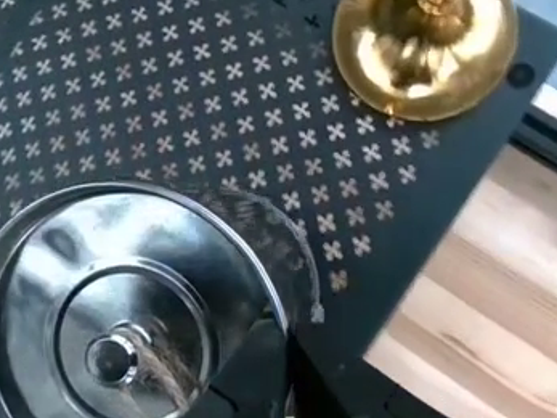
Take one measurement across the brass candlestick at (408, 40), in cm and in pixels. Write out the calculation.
True size: about 6.6 cm
Edge pixels: (333, 40), (516, 40)
Size in the image = 516 - 333 = 183 px
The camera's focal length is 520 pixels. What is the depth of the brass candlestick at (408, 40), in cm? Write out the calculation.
Distance = focal length * true size / size in the image = 520 * 6.6 / 183 = 18.8 cm
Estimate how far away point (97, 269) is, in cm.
12.6
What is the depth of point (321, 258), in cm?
20.1
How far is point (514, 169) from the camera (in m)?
0.323
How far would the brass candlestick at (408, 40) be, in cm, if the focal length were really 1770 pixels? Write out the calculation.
Distance = focal length * true size / size in the image = 1770 * 6.6 / 183 = 63.8 cm
